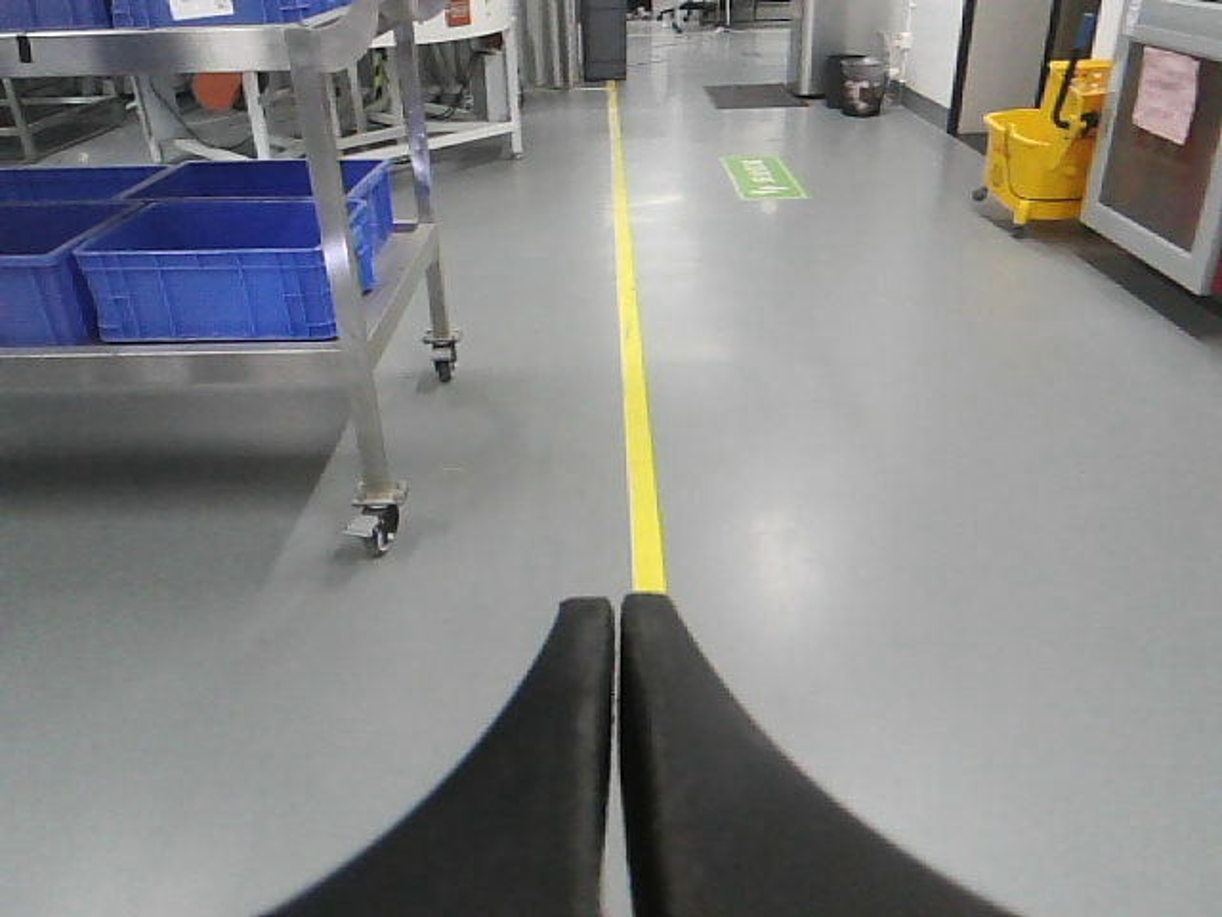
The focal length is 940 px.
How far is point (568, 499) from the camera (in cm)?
186.9
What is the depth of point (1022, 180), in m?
3.20
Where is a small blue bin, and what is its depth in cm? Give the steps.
Location: (188, 268)
Opposite edges: (85, 272), (325, 269)
Size in the image = √((325 − 85)² + (272 − 269)²) = 240 px
Actual size ≈ 40.2 cm
Depth = focal length × actual size ÷ size in the image = 940 × 40.2 ÷ 240 = 157.4 cm
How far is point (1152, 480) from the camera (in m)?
1.88
